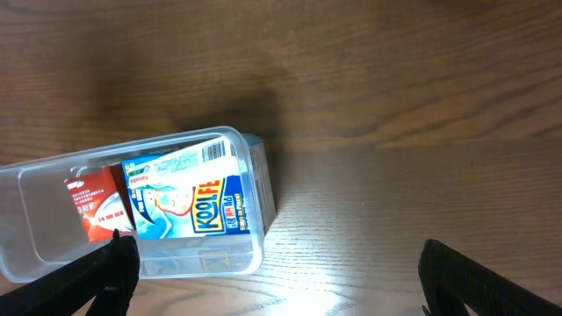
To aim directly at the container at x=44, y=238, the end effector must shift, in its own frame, down.
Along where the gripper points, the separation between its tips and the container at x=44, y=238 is 208 millimeters.
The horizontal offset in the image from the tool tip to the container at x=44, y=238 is 298 millimeters to the left.
